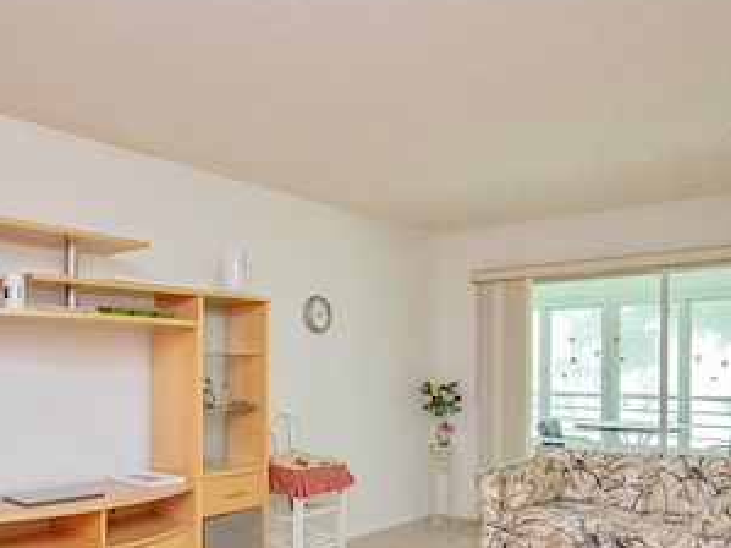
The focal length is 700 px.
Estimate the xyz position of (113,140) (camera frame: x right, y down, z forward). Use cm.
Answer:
(-135, -69, 376)

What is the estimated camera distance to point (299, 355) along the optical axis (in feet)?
16.1

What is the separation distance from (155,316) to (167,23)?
1.48 metres

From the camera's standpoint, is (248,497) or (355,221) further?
(355,221)

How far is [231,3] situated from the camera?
2420 mm

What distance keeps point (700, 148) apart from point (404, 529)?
3.43 metres

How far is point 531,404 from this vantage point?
5863 mm

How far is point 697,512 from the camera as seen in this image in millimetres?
4145

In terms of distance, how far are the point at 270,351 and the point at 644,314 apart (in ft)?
9.37

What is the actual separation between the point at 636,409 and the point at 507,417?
0.98 m

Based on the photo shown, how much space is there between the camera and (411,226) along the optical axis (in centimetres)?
610

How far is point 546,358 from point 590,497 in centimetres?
156

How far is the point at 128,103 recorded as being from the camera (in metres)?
3.24

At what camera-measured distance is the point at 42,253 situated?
11.2ft

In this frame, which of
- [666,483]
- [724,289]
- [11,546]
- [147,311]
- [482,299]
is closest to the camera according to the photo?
[11,546]

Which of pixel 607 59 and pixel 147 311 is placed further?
pixel 147 311

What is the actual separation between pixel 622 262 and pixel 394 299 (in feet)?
5.69

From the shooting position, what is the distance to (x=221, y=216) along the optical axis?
4.45 meters

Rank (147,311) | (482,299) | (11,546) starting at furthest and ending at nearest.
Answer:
(482,299)
(147,311)
(11,546)

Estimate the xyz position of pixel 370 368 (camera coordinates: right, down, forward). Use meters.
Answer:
(0.02, 0.77, 5.56)

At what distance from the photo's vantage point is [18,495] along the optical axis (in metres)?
3.03

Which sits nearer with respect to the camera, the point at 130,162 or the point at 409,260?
the point at 130,162

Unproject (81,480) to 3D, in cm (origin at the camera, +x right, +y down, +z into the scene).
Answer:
(-149, 108, 347)
